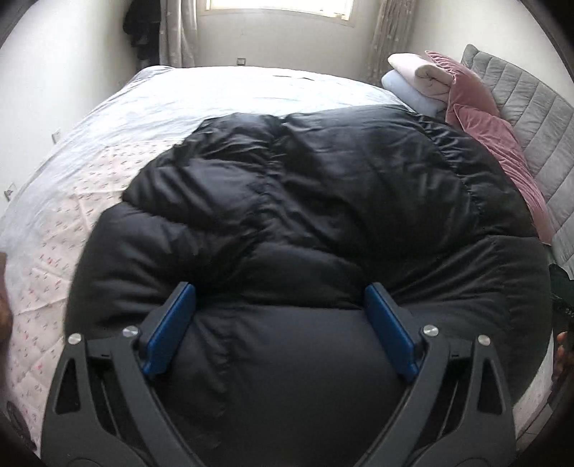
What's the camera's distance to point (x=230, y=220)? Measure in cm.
11.5 centimetres

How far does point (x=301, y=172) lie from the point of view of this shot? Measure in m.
0.136 metres

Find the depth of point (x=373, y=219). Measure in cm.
11.8 centimetres

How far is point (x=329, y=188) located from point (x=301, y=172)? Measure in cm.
2.2 centimetres

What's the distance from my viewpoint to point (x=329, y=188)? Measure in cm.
12.6 centimetres

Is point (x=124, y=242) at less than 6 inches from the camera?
yes

